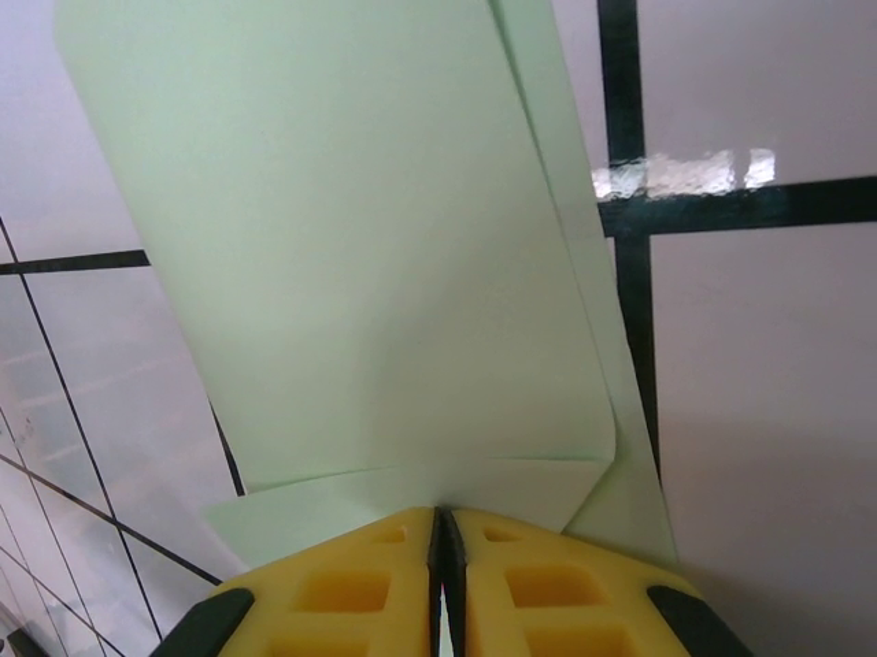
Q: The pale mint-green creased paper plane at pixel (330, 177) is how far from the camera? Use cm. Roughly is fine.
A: 8 centimeters
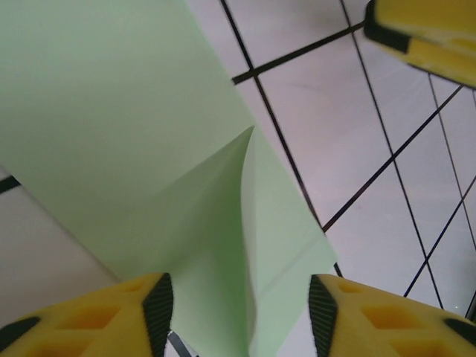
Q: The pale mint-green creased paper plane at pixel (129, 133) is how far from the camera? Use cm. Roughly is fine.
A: 12 centimeters
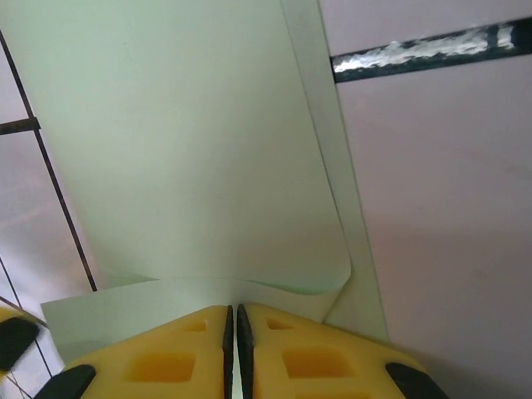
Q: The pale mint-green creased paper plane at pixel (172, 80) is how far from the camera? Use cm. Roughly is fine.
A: 8 centimeters
